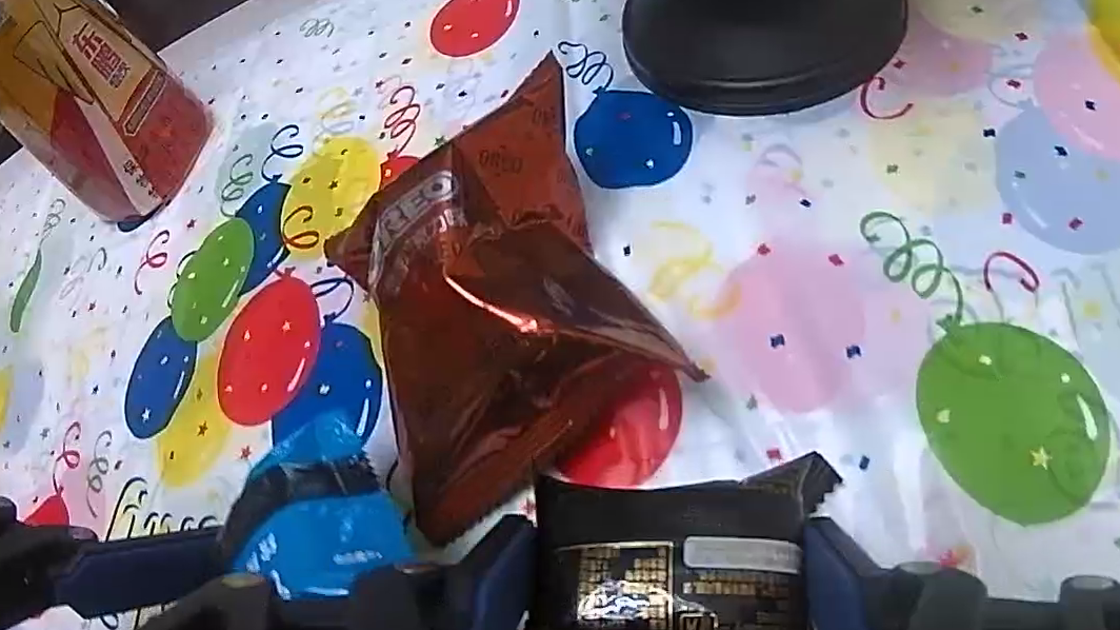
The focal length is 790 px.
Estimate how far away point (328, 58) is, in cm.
30.4
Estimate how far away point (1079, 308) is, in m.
0.175
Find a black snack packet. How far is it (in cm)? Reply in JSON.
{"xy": [690, 572], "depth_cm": 13.1}
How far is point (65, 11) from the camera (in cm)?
21.7
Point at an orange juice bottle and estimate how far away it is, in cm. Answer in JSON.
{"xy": [94, 135], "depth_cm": 24.8}
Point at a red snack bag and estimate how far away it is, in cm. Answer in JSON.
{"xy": [515, 339], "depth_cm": 16.2}
